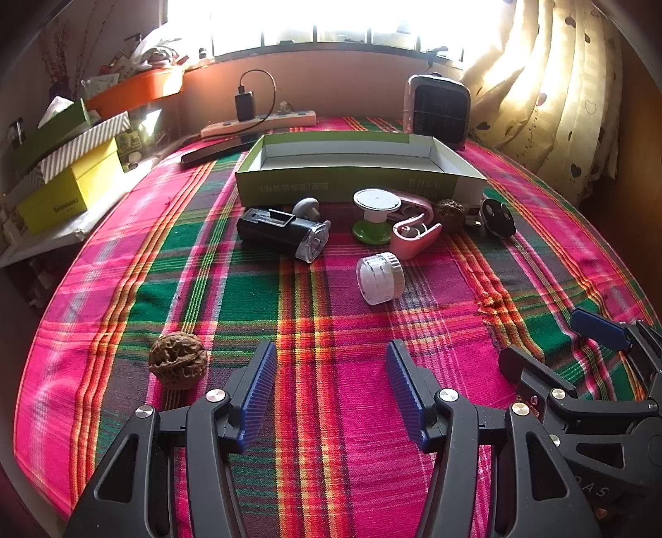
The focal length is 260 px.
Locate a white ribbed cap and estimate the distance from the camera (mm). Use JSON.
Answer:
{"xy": [381, 278], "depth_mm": 131}

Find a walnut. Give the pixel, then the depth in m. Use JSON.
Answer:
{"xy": [450, 213], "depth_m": 0.187}

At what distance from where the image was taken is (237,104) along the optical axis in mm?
424

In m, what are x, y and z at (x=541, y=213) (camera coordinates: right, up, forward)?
(0.281, 0.090, 0.245)

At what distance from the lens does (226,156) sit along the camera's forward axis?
340 millimetres

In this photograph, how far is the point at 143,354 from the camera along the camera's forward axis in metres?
0.12

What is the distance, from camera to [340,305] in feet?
0.48

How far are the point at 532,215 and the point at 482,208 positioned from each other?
12.5cm

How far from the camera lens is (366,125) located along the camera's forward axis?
48.2cm

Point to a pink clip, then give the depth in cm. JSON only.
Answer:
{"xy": [413, 236], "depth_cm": 17.8}

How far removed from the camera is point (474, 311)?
0.14 m

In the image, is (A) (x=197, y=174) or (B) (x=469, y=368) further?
(A) (x=197, y=174)

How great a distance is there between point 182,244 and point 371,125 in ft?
1.59

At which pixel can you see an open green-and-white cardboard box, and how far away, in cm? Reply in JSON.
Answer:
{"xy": [355, 182], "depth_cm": 20.7}

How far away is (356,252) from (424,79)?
0.36m

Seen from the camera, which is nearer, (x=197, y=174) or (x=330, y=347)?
(x=330, y=347)

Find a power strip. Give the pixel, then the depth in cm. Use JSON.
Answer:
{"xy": [269, 123], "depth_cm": 45.2}

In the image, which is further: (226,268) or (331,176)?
(331,176)

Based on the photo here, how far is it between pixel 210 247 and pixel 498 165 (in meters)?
0.48

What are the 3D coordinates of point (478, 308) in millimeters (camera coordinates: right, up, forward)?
(95, -17, 144)

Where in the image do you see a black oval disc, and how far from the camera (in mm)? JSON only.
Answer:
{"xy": [499, 217], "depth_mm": 194}

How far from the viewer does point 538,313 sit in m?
0.14

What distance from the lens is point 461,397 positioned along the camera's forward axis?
0.232 feet
